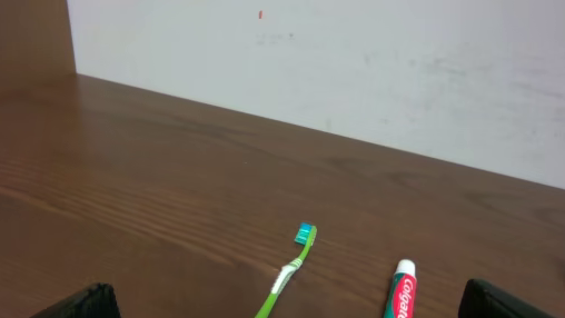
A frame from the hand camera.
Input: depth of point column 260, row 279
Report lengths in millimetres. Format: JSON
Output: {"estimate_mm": 320}
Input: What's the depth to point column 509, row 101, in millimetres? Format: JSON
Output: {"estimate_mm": 537}
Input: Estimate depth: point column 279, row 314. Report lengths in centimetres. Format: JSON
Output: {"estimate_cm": 29.1}
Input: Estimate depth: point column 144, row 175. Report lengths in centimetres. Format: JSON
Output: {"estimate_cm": 43.9}
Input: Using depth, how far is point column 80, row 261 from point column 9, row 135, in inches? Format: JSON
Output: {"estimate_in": 11.2}
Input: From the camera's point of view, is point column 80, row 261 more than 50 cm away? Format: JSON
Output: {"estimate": false}
